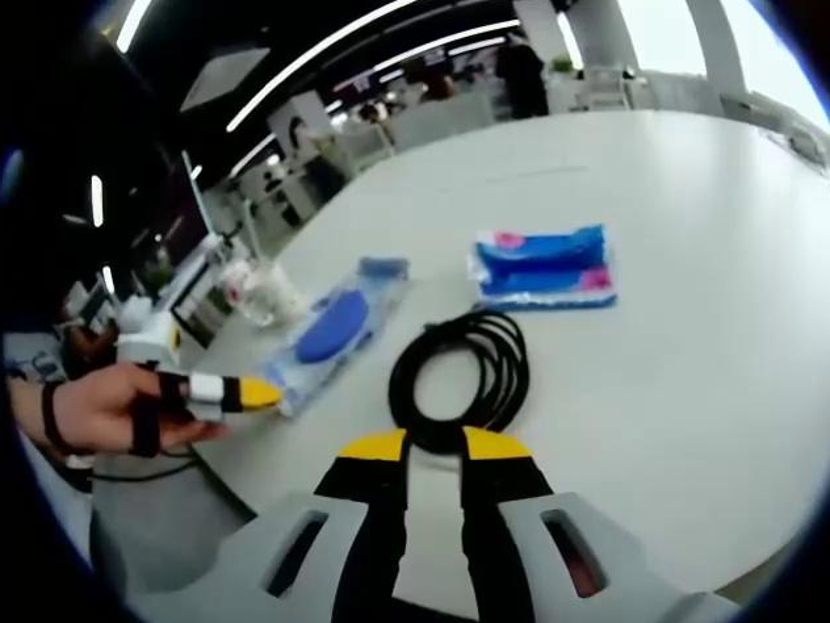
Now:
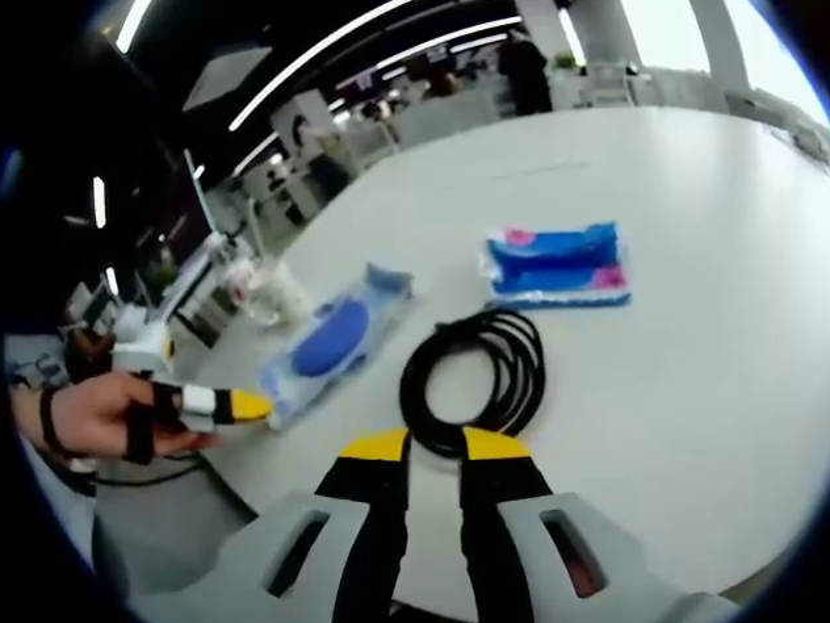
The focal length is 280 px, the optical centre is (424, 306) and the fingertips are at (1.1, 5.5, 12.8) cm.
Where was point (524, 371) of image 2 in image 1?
[509, 369]
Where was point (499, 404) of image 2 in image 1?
[484, 401]
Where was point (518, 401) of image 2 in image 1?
[502, 398]
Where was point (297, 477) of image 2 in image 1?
[295, 475]
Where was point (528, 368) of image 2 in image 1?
[512, 367]
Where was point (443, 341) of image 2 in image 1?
[431, 341]
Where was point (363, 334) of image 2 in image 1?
[363, 320]
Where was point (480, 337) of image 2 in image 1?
[466, 337]
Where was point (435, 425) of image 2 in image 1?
[424, 422]
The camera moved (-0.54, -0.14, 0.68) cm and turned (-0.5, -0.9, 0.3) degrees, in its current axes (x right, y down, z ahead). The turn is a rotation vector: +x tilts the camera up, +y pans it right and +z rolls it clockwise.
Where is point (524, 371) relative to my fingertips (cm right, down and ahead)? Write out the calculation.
Match in image 1: (509, 369)
Lens distortion: too large to triangulate
Depth by eye ≈ 17.9 cm
Right of the camera ≈ 6.8 cm
Down from the camera ≈ 4.4 cm
Offset = (right, down, depth) - fingertips = (6.8, 4.4, 17.9) - (1.1, 5.5, 12.8) = (5.7, -1.1, 5.1) cm
Between the fingers? no
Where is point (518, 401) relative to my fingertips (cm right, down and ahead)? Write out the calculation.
Match in image 1: (502, 398)
Lens distortion: too large to triangulate
Depth by eye ≈ 16.6 cm
Right of the camera ≈ 6.0 cm
Down from the camera ≈ 6.1 cm
Offset = (right, down, depth) - fingertips = (6.0, 6.1, 16.6) - (1.1, 5.5, 12.8) = (4.9, 0.6, 3.8) cm
Between the fingers? no
